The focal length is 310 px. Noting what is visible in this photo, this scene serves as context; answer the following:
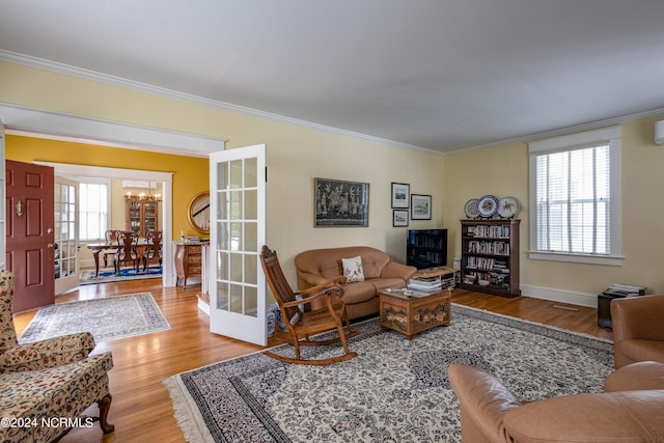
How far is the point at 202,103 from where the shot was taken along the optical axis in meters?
3.49

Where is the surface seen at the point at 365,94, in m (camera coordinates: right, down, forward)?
(0.38, -1.41, 3.43)

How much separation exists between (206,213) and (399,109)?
483cm

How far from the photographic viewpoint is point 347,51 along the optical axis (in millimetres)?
2537

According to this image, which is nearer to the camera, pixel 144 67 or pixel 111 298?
pixel 144 67

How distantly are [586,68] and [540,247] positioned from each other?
3.05m

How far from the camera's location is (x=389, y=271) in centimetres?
461

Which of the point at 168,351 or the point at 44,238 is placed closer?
the point at 168,351

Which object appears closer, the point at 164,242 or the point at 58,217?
the point at 58,217

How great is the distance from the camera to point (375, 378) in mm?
2463

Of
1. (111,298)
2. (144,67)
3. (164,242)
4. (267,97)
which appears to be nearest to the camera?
(144,67)

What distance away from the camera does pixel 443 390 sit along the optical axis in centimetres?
228

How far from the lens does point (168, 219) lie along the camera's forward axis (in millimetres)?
6176

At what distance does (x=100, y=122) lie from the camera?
115 inches

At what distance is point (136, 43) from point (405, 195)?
176 inches

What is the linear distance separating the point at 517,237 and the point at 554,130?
5.75 ft

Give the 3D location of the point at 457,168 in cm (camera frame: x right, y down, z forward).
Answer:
(251, -106, 617)

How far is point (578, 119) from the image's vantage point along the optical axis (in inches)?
168

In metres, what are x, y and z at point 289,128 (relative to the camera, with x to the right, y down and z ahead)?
(-0.58, -1.29, 4.24)

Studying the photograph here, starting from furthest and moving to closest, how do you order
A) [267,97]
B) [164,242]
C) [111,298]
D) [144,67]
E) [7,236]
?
[164,242] → [111,298] → [7,236] → [267,97] → [144,67]

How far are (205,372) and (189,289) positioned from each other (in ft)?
11.7

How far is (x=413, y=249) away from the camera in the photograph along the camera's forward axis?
5324 mm

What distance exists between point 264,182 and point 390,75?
5.34 ft
